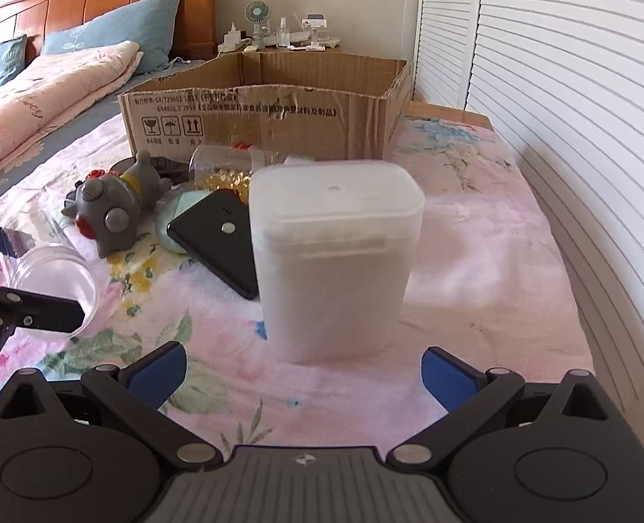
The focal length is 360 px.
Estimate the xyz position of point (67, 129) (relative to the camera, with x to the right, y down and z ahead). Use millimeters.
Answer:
(-628, -332, 705)

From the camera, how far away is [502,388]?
7.9 centimetres

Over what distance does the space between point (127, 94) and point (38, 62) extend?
1.269m

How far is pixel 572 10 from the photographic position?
32.2 cm

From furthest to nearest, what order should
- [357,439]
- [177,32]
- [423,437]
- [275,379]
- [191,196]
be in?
[177,32]
[191,196]
[275,379]
[357,439]
[423,437]

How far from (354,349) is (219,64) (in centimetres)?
43.6

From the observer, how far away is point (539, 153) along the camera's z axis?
48.4 cm

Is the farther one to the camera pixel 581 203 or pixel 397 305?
pixel 581 203

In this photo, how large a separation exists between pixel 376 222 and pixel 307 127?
0.171m

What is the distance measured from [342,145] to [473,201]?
0.381ft

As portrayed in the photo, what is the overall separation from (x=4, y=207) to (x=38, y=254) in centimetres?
24.6

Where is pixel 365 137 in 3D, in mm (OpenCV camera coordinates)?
(33, -92, 260)

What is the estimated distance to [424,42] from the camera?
48.77 inches

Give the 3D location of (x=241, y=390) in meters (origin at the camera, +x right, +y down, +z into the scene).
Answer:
(-0.036, 0.058, 0.157)

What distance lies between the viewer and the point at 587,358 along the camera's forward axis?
0.167m

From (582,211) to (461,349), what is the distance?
354 millimetres

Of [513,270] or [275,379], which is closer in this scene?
[275,379]

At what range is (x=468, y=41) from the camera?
2.342 feet

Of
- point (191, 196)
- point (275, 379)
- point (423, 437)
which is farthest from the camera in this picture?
point (191, 196)

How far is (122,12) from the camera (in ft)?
3.340

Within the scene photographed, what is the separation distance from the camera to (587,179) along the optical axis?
368 millimetres

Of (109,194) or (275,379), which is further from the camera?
(109,194)

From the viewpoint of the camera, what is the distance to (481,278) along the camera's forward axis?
21.4 centimetres
